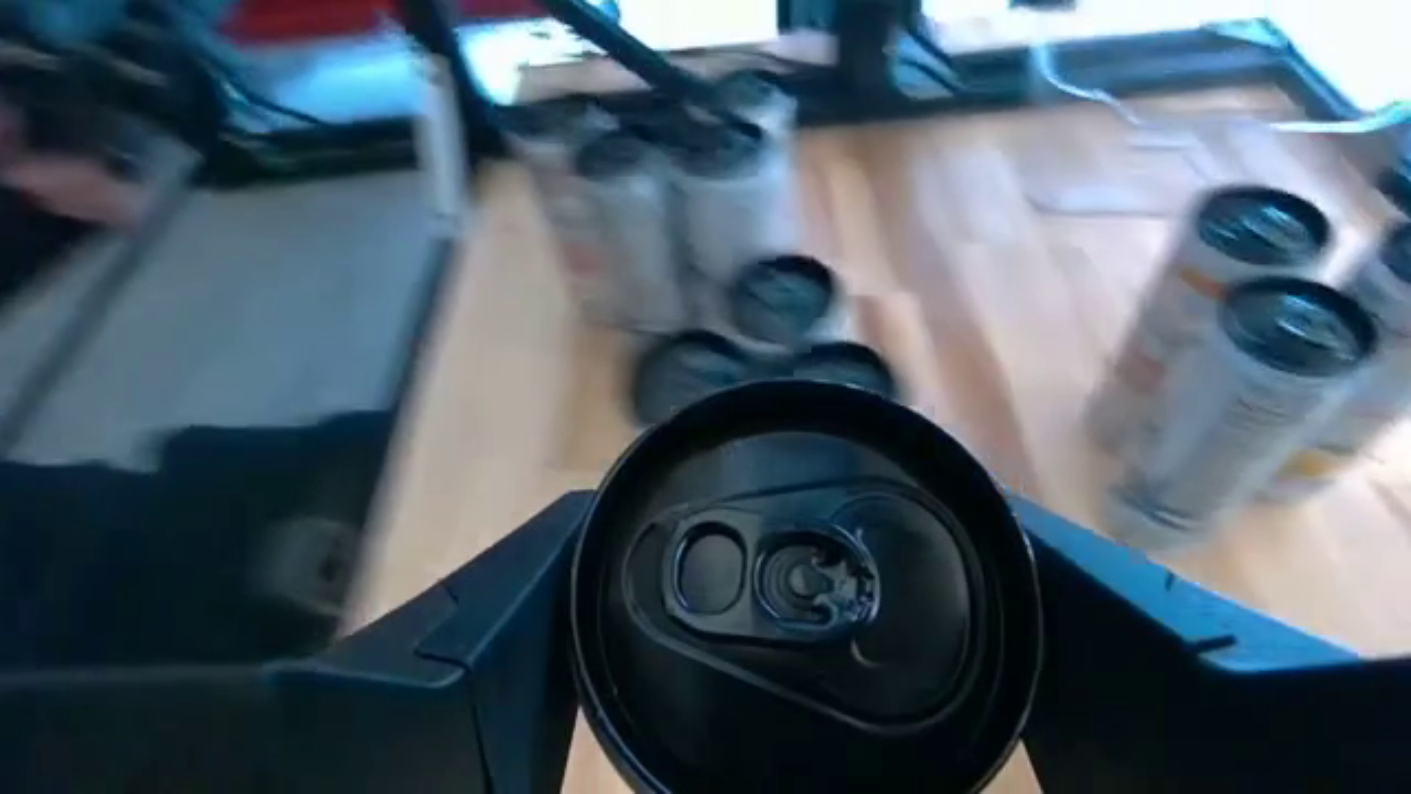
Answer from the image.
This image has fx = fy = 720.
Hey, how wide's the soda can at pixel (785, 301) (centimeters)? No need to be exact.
6 cm

